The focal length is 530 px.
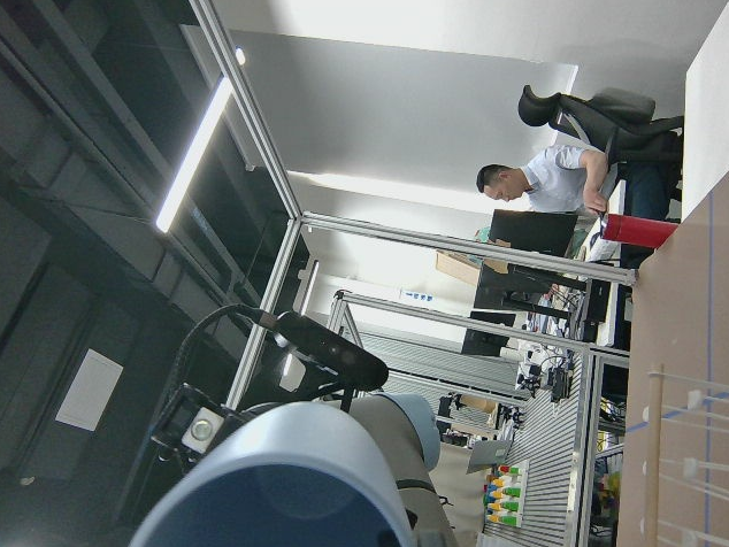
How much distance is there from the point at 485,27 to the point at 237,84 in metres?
2.08

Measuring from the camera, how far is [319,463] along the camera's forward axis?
0.15 m

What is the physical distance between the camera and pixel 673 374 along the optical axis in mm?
1014

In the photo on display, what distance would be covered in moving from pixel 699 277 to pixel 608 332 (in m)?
0.89

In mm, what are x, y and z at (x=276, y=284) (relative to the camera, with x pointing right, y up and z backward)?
(-249, -31, -1504)

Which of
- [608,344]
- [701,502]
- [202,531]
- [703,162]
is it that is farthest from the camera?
[608,344]

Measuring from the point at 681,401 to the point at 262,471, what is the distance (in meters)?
0.98

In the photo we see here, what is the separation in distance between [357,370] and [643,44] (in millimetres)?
2824

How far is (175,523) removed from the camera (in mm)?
173

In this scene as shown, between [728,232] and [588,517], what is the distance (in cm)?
100.7

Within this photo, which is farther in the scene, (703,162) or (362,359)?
(703,162)

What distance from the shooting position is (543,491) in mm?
1965

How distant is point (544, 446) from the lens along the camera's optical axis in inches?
82.65

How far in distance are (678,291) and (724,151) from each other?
337 millimetres

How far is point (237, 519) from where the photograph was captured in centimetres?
19.8

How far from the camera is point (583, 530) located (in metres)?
1.52

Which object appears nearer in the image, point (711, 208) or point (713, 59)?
point (711, 208)

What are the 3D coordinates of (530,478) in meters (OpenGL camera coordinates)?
(0.705, -0.872, -2.254)

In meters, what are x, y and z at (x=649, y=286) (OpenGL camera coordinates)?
(0.668, -0.031, -1.244)

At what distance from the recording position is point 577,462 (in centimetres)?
161.1

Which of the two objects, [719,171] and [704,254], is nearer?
[704,254]

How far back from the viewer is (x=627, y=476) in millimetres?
1157

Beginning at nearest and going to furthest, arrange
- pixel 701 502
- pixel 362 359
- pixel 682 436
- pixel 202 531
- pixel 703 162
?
1. pixel 202 531
2. pixel 362 359
3. pixel 701 502
4. pixel 682 436
5. pixel 703 162
